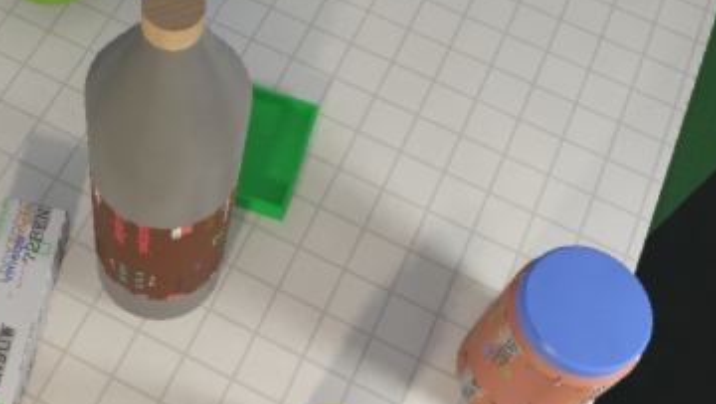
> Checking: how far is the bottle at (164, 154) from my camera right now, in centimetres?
Estimated at 54.0 centimetres.
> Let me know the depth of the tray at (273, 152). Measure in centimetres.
Somewhere near 81.9 centimetres.
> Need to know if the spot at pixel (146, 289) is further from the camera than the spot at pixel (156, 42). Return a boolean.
True
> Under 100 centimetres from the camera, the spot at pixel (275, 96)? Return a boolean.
True
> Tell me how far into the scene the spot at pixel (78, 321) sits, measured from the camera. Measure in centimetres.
Its depth is about 74.0 centimetres.
